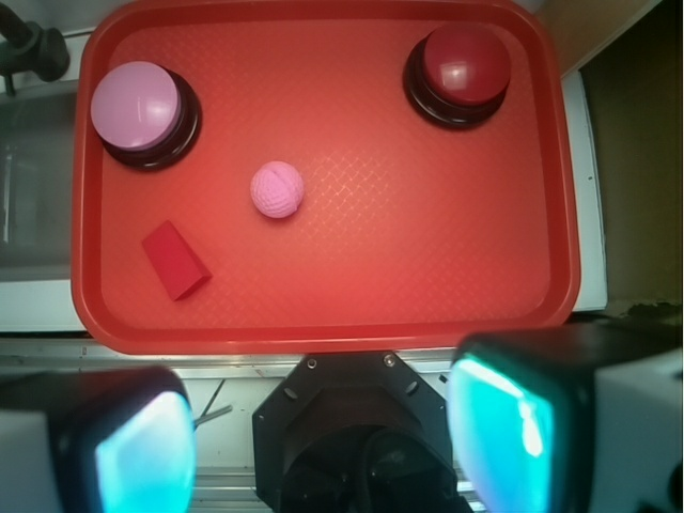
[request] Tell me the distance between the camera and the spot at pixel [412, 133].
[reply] 30.5 cm.
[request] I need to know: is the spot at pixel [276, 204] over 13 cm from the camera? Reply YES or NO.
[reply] YES.
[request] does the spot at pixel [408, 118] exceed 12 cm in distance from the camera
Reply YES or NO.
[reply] YES.
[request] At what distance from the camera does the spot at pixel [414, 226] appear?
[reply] 30.0 cm.
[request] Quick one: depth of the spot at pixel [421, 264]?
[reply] 29.8 cm.
